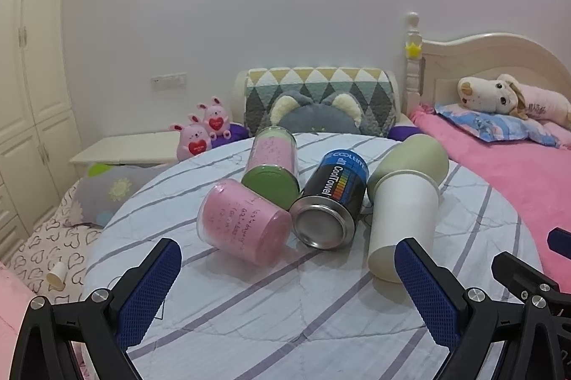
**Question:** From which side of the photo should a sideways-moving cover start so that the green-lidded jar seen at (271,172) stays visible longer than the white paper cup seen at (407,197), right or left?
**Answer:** Right

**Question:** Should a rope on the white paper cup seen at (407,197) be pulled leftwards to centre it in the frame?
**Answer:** Yes

